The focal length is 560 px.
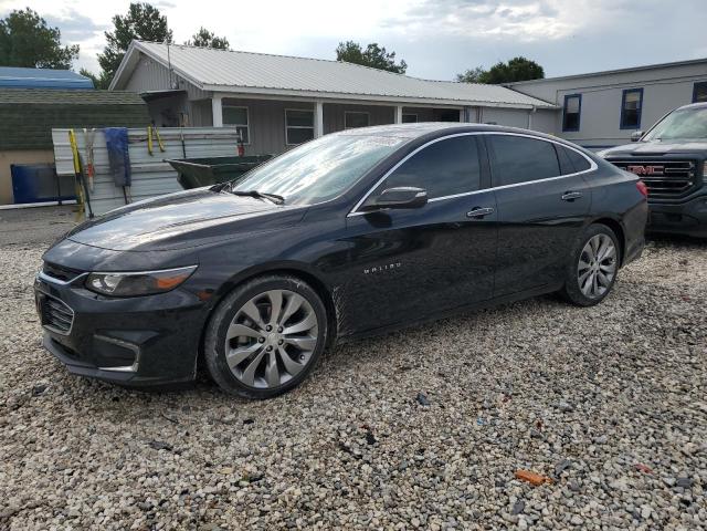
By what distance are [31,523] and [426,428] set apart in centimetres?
188

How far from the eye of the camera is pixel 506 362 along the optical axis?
151 inches

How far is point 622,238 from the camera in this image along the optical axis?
5059 mm

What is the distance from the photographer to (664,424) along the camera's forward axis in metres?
3.03

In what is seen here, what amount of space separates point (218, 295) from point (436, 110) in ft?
71.7

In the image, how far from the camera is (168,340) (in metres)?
2.95

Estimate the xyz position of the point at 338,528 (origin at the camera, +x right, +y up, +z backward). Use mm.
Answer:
(-61, -1078, -2289)

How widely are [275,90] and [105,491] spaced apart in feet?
47.3

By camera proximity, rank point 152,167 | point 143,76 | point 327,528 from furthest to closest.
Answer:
point 143,76 → point 152,167 → point 327,528

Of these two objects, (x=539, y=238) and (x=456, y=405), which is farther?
(x=539, y=238)

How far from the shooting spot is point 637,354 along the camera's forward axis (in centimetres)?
395

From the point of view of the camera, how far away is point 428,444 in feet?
9.40

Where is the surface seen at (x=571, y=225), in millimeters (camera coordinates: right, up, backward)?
(1810, 335, -4621)

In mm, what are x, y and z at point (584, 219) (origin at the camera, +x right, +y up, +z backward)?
(1949, 386, -4691)

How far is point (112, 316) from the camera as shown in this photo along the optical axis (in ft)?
9.44

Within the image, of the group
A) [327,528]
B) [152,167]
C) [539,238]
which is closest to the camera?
[327,528]

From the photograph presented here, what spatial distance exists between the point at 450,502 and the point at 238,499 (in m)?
0.93

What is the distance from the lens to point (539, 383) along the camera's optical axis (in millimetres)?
3521

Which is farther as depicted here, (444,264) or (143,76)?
(143,76)

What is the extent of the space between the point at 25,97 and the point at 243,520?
642 inches

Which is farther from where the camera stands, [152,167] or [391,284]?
[152,167]

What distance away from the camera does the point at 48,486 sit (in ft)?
8.34

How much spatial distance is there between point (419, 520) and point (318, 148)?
9.59 feet
